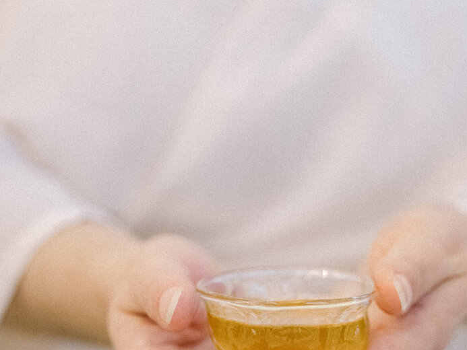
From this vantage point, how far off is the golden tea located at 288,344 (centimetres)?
39.8 centimetres

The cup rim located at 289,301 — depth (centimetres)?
39.1 centimetres

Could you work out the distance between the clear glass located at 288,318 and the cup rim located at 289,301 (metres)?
0.007 metres

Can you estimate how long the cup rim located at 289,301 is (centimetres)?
7.0 centimetres

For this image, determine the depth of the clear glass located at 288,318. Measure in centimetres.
39.4 centimetres

